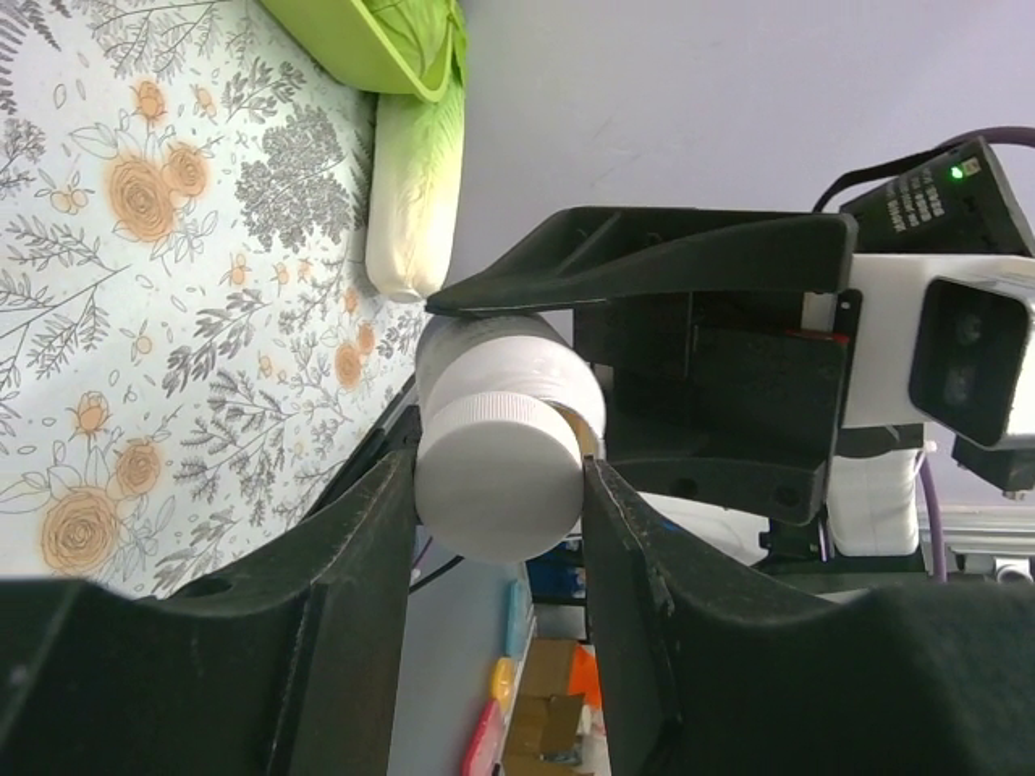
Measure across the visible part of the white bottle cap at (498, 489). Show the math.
Actual size ≈ 4.0 cm
Opposite edges: (498, 392), (498, 561)
Size in the image = 561 - 392 = 169 px
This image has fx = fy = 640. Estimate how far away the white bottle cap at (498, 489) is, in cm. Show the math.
Distance from the camera = focal length × actual size / size in the image = 640 × 4.0 / 169 = 15.1 cm
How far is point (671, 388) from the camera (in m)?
0.23
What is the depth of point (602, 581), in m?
0.11
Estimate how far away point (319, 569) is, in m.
0.08
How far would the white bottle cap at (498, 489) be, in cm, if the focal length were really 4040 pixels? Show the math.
Distance from the camera = focal length × actual size / size in the image = 4040 × 4.0 / 169 = 95.6 cm
